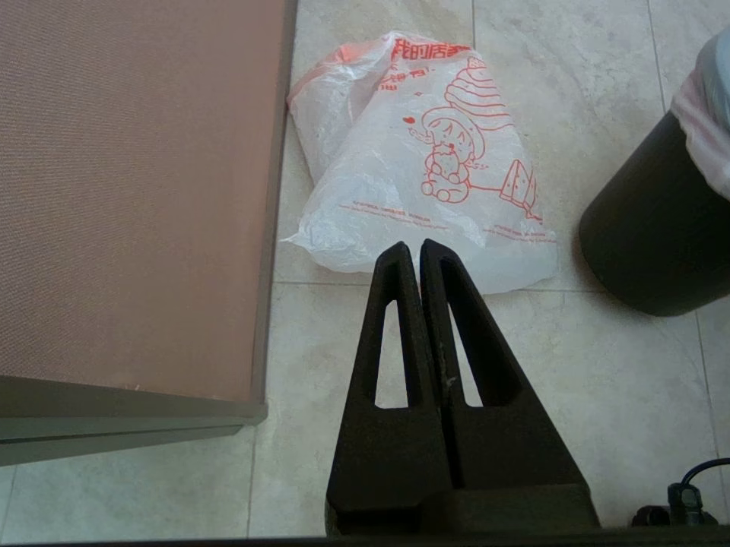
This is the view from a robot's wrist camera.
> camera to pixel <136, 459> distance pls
About 638 mm
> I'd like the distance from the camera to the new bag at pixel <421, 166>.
About 618 mm
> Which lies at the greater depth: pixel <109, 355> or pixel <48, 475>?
Pixel <48, 475>
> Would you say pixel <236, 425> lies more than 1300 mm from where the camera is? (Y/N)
N
